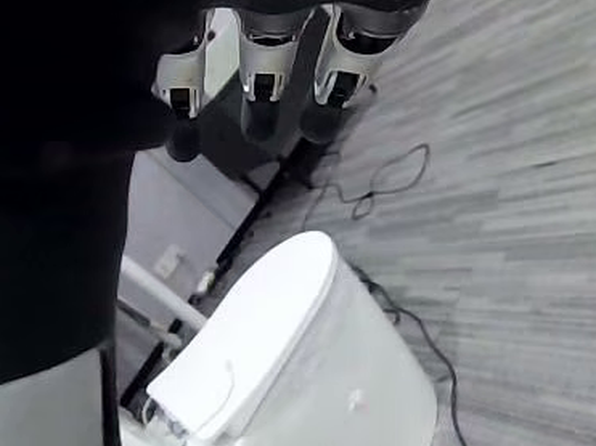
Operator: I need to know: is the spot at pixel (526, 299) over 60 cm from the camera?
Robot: Yep.
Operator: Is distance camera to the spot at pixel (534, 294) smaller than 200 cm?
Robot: Yep.
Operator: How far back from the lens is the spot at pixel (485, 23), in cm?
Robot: 210.7 cm.
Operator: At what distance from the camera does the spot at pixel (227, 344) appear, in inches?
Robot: 34.7 in.
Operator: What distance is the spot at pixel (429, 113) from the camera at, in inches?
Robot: 74.7 in.
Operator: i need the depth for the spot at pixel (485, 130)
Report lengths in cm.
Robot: 154.9 cm.
